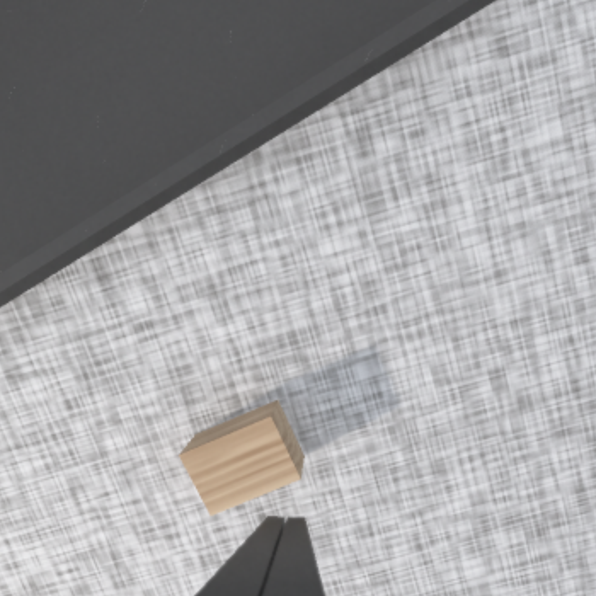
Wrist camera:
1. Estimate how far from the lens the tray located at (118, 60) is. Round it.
20 centimeters.
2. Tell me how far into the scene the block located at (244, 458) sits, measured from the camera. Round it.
18 centimeters.
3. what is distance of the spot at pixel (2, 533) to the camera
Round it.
22 centimeters.
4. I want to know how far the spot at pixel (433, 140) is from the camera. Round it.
20 centimeters.
